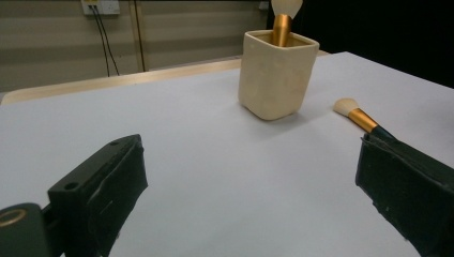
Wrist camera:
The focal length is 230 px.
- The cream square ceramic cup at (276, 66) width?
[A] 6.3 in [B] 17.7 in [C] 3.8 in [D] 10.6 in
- C
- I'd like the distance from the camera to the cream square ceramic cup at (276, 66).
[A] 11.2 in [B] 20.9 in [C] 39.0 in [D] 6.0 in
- A
